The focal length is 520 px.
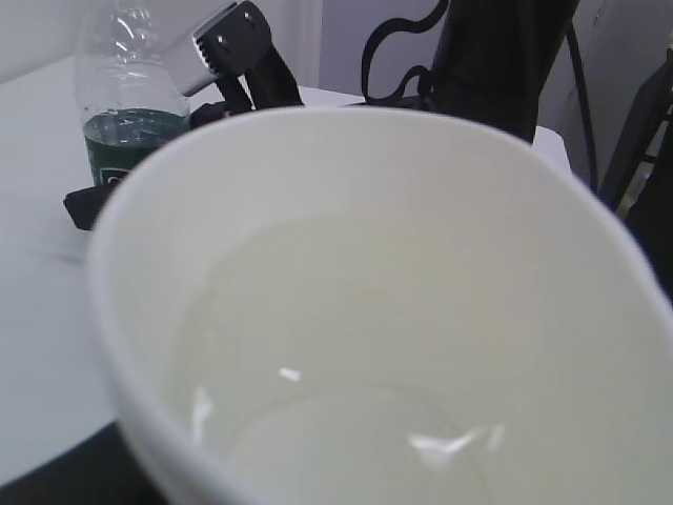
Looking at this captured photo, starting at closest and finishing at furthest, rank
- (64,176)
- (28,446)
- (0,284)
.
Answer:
(28,446) → (0,284) → (64,176)

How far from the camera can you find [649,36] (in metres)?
1.22

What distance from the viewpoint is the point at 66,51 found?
2.028ft

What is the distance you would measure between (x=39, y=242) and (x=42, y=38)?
0.36m

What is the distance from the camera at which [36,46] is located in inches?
22.62

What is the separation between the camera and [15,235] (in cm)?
33.5

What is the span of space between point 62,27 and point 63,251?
1.311 feet

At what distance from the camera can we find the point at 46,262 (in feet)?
1.03

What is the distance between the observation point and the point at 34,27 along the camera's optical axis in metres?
0.56

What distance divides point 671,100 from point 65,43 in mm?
945

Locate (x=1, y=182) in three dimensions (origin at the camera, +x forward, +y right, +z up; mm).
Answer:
(385, -247, 39)

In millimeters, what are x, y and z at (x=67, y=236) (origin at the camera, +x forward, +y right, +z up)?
(338, -174, -1)

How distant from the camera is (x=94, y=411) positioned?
0.765 feet

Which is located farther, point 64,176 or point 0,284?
point 64,176

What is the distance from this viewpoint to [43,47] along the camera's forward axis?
0.58m

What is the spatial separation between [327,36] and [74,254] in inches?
40.48

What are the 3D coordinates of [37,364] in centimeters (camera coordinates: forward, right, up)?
(25.3, -14.5, -6.3)

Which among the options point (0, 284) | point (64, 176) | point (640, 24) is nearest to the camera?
point (0, 284)

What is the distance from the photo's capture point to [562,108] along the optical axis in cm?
138.6

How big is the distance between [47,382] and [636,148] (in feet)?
3.50

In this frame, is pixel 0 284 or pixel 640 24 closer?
pixel 0 284
